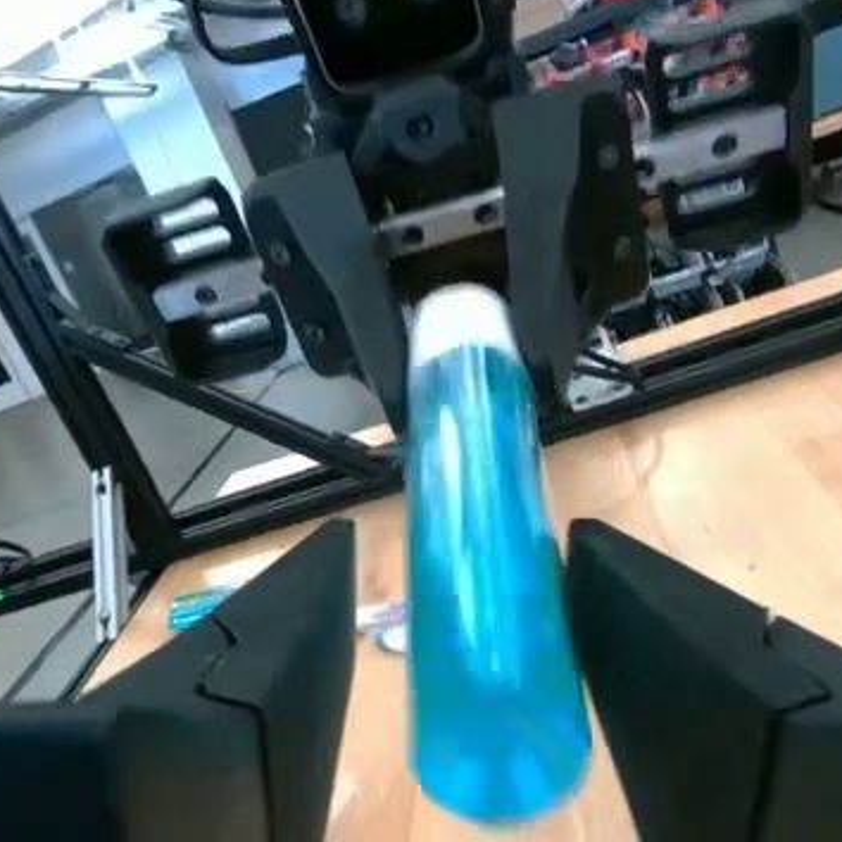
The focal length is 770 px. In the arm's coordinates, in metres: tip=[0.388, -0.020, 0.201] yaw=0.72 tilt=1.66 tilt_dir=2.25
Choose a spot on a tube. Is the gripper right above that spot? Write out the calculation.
Tube: at (484, 583)
Going straight down, the gripper lands at: (459, 548)
Gap right in the picture ≈ 0.002 m
Gap up in the picture ≈ -0.013 m
Picture right, in the arm's axes = (cos(yaw), sin(yaw)) = (cos(0.72), sin(0.72)) = (0.752, 0.659)
Picture up, in the arm's axes = (-sin(yaw), cos(yaw)) = (-0.659, 0.752)
Move = gap right · picture right + gap up · picture up = 0.002 · (0.752, 0.659) + (-0.013) · (-0.659, 0.752) = (0.010, -0.008) m
New position = tip + move = (0.388, -0.020) + (0.010, -0.008) = (0.398, -0.028) m
Distance to move = √(0.010² + (-0.008)²) = 0.013 m
Lined up (within 0.02 m)? 0.013 < 0.02, so yes
